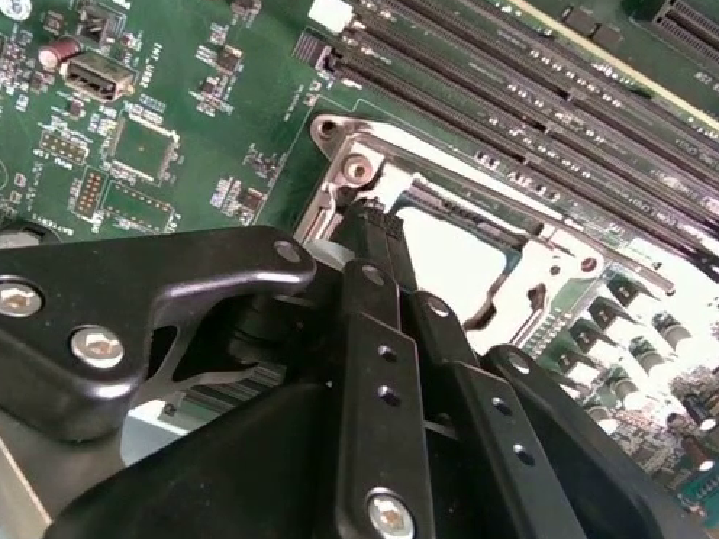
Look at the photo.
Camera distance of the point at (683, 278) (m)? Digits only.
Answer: 0.193
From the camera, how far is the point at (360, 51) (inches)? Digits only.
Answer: 5.9
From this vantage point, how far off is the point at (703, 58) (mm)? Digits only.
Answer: 155
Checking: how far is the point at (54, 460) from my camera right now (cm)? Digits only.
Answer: 6.6
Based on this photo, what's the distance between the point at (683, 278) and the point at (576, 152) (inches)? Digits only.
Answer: 2.5
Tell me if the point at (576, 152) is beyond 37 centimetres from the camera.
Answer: no
